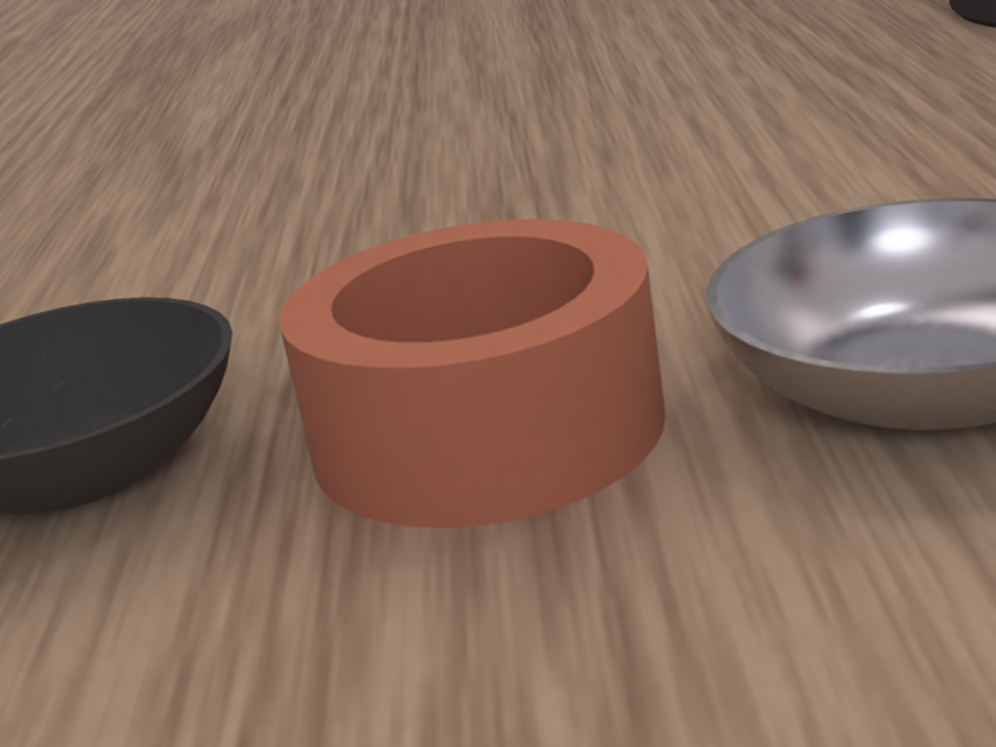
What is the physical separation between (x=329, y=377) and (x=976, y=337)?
0.19 metres

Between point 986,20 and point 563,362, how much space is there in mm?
488

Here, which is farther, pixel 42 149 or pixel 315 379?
pixel 42 149

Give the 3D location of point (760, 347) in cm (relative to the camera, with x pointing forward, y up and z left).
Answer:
(38.9, 0.7, -6.9)

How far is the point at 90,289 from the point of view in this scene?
0.61 meters

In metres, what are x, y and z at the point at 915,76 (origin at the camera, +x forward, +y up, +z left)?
(0.712, 0.143, -0.201)

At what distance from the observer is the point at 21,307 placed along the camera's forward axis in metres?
0.61

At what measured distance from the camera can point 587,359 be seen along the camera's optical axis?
38.6 cm

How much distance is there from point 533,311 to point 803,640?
0.17 meters

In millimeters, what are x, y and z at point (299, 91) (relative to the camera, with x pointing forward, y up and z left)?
(880, 168, 118)

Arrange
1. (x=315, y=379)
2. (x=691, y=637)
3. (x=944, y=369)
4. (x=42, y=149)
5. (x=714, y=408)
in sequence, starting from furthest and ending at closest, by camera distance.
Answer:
(x=42, y=149) > (x=714, y=408) > (x=315, y=379) > (x=944, y=369) > (x=691, y=637)

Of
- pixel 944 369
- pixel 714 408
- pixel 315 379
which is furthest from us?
pixel 714 408

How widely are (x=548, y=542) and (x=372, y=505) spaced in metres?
0.05

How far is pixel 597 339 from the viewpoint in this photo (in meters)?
0.39

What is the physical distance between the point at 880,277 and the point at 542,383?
14.3 cm

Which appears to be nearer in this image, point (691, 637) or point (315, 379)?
point (691, 637)

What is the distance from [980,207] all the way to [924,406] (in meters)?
0.12

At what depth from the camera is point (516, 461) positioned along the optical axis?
1.271ft

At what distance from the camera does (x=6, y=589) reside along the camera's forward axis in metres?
0.40

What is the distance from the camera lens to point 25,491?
1.344ft

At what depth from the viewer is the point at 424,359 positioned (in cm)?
37.9

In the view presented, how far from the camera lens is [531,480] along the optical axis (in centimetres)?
39.0

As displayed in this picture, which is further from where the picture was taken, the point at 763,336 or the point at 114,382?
the point at 114,382
